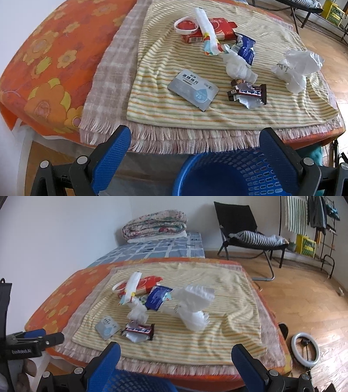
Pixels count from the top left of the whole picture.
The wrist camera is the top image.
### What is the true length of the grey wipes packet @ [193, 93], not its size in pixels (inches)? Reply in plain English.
Looks like 3.1 inches.

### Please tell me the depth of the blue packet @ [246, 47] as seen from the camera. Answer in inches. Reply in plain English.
Roughly 13.3 inches from the viewpoint.

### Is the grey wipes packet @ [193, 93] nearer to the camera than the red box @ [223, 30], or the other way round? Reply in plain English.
The grey wipes packet, I think.

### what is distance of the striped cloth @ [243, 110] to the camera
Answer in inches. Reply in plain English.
About 10.5 inches from the camera.

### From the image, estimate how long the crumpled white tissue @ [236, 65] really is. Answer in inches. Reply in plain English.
It comes to about 3.3 inches.

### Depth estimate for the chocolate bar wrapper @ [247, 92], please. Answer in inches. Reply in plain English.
Looks like 10.8 inches.

